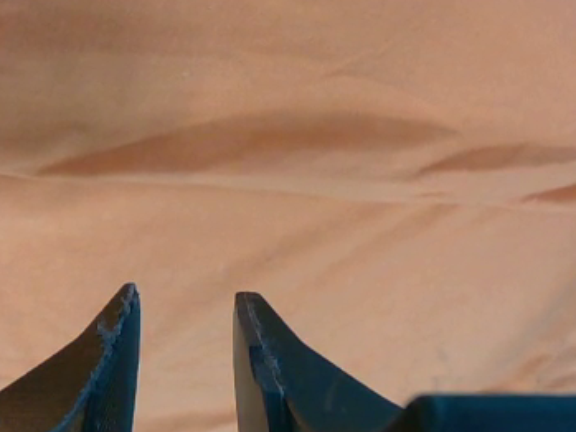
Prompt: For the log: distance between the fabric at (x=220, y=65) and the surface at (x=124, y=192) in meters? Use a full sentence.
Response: distance from the fabric at (x=220, y=65) to the surface at (x=124, y=192) is roughly 0.045m

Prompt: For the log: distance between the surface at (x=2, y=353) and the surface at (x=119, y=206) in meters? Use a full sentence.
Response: distance from the surface at (x=2, y=353) to the surface at (x=119, y=206) is roughly 0.067m

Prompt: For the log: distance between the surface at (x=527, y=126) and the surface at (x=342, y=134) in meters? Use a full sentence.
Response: distance from the surface at (x=527, y=126) to the surface at (x=342, y=134) is roughly 0.084m

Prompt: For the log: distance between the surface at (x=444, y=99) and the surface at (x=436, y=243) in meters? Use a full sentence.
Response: distance from the surface at (x=444, y=99) to the surface at (x=436, y=243) is roughly 0.083m

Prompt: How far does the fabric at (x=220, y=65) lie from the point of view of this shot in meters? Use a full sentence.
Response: From the lens, the fabric at (x=220, y=65) is about 0.164m away.

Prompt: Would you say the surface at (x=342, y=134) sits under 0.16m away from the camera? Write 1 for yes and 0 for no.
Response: 0

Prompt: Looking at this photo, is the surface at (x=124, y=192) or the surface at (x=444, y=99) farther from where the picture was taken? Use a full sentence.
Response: When the surface at (x=124, y=192) and the surface at (x=444, y=99) are compared by camera distance, the farther is the surface at (x=444, y=99).

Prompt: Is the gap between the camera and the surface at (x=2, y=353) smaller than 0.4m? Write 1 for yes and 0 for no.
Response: 1

